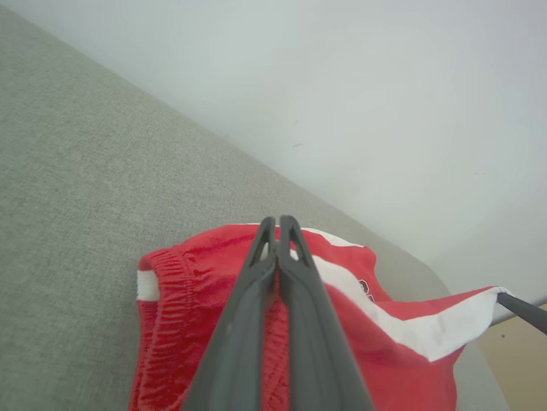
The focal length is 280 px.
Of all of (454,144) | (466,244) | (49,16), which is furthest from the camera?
(466,244)

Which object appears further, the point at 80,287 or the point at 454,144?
the point at 454,144

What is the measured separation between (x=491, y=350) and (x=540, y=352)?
172 mm

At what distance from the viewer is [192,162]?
297mm

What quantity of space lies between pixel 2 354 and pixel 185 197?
0.161 meters

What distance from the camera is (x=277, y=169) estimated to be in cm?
60.0

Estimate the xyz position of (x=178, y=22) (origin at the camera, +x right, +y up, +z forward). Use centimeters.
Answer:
(-14.6, 28.0, 42.8)

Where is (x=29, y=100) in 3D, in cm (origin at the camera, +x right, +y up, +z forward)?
(-19.0, 8.2, 21.0)

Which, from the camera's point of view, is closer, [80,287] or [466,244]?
[80,287]

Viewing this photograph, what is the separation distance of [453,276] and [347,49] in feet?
2.574

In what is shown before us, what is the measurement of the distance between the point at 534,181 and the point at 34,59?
3.122 feet

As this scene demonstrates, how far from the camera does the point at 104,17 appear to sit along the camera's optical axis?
0.414 meters

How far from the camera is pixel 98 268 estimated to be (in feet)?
0.538

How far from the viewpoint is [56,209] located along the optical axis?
170 millimetres

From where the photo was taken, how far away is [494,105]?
0.539m

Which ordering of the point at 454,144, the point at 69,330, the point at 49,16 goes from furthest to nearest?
the point at 454,144 → the point at 49,16 → the point at 69,330

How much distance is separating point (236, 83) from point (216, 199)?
29.1 centimetres

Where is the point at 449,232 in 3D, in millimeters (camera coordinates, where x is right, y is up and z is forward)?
(481, -73, 751)

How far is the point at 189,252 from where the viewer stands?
18.7 centimetres

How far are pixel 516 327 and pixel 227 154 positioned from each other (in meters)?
1.423

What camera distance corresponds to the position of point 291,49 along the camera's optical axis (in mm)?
463

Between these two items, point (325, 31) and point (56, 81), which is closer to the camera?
point (56, 81)

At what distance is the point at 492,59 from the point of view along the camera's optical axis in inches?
19.08
